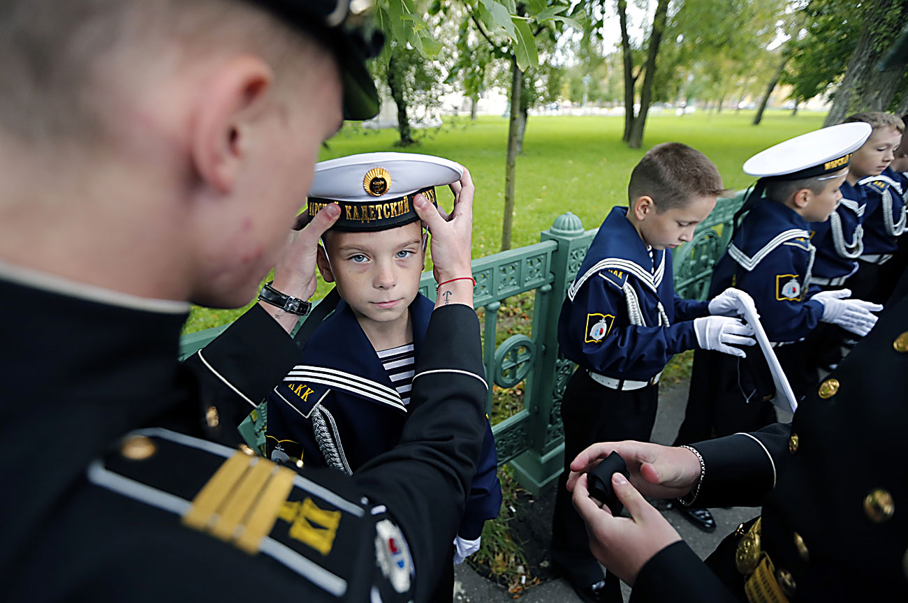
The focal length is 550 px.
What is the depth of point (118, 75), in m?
0.36
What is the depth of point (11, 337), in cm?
35.5
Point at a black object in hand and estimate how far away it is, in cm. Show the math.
Position in the image: (605, 481)
Opposite edges: (604, 504), (612, 452)
Apparent size = sqrt((612 - 604)^2 + (504 - 452)^2) = 53 px
Physical size ≈ 6.8 cm
Depth = focal length * physical size / apparent size = 550 * 6.8 / 53 = 70.6 cm
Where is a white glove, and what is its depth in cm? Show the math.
Position in the image: (847, 311)
Opposite edges: (813, 296), (875, 323)
Apparent size = sqrt((875 - 813)^2 + (323 - 296)^2) = 68 px
Physical size ≈ 18.0 cm
Depth = focal length * physical size / apparent size = 550 * 18.0 / 68 = 145.6 cm
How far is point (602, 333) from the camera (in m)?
1.10
